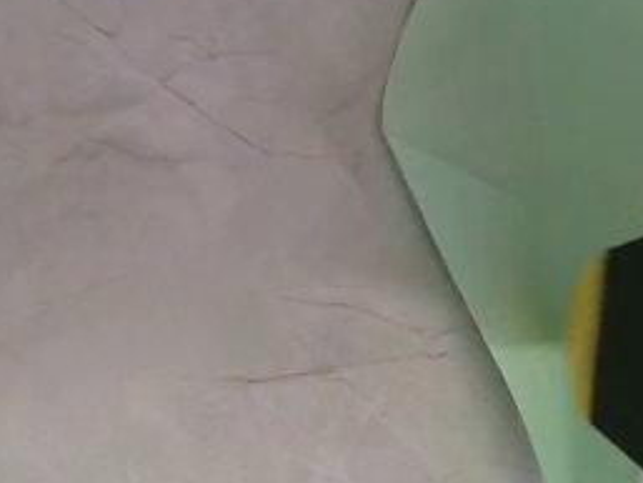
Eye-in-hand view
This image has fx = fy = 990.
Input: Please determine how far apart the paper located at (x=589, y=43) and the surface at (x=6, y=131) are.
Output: about 17.2 cm
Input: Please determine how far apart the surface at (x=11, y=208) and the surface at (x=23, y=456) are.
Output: about 4.7 cm
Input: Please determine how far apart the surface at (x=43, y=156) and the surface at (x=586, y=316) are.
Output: about 11.8 cm
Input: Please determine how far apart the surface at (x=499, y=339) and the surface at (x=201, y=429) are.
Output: about 8.7 cm
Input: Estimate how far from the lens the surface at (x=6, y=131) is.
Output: about 18.4 cm
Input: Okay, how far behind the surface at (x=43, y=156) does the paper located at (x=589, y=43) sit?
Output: about 9.7 cm
